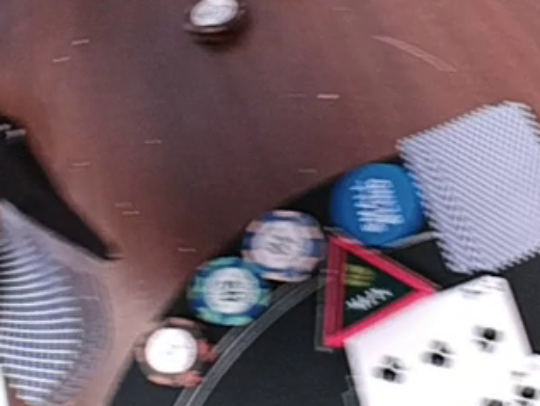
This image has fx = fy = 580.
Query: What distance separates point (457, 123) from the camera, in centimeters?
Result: 32.2 cm
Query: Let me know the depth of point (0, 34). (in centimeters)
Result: 51.3 cm
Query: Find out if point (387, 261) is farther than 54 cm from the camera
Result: no
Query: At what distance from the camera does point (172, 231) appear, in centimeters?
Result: 36.4 cm
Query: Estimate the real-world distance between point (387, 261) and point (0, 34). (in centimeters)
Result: 43.4 cm
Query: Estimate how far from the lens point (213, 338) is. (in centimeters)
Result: 32.6 cm
